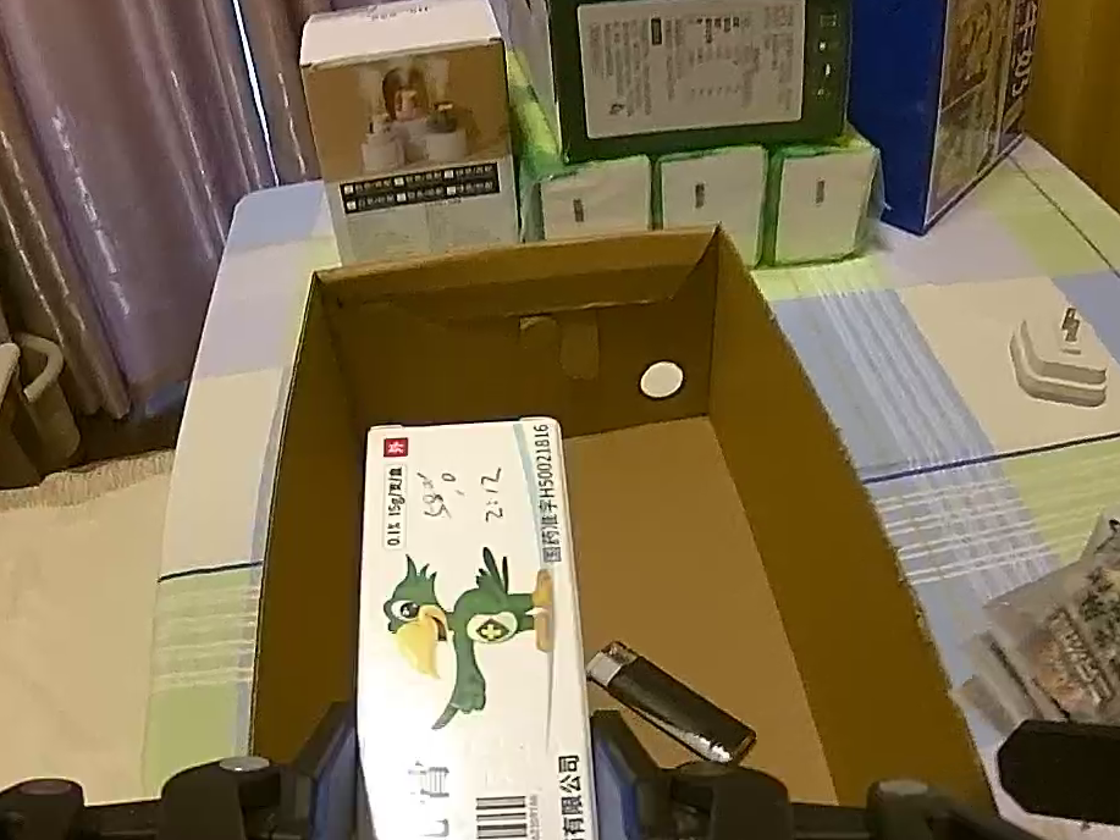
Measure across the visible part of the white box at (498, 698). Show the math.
Physical span ≈ 3.7 cm
Endpoints: (356, 707), (584, 694)
Apparent span = √((584 - 356)² + (707 - 694)²) = 228 px
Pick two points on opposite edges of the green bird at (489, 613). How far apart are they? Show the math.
Physical span ≈ 2.8 cm
Endpoints: (401, 653), (550, 587)
Apparent span = √((550 - 401)² + (653 - 587)²) = 163 px
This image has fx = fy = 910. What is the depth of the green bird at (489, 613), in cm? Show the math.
Distance from the camera = focal length · physical span / apparent span = 910 · 2.8 / 163 = 15.6 cm
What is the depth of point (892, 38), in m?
0.557
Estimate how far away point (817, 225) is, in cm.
61.0
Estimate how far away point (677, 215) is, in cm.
60.0
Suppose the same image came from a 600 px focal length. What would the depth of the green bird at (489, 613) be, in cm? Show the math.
Distance from the camera = focal length · physical span / apparent span = 600 · 2.8 / 163 = 10.3 cm
